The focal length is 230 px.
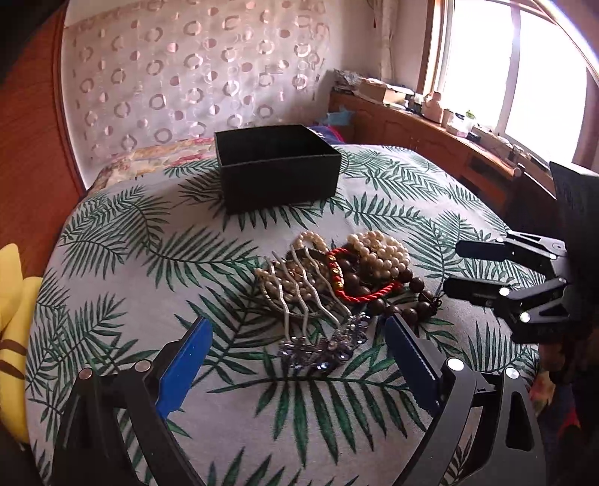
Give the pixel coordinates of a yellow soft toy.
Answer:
[14, 329]

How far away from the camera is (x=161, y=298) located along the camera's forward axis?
0.158 m

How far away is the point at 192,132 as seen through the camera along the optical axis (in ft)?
5.411

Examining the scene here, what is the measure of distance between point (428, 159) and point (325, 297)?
4.796 feet

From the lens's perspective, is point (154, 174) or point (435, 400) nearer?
point (435, 400)

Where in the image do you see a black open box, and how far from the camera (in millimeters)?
(276,168), 211 millimeters

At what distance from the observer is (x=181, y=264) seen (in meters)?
0.182

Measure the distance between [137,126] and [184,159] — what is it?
3.407 ft

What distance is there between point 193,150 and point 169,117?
2.814 feet

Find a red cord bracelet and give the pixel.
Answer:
(361,299)

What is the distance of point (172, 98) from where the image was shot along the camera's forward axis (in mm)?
1346

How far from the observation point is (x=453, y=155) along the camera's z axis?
1034 mm

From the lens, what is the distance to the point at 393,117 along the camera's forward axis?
4.374ft

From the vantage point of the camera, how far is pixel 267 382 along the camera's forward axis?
125 millimetres

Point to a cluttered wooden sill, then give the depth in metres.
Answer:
(449, 130), 1.057 metres

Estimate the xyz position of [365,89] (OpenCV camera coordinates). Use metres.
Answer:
(0.545, -1.361, 1.482)

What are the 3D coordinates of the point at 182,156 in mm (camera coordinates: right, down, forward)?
(-611, -515, 1024)

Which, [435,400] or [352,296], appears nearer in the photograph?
[435,400]

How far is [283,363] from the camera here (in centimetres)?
13.4

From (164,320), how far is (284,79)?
2158mm

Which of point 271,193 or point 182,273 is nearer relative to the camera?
point 182,273

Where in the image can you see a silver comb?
(299, 291)
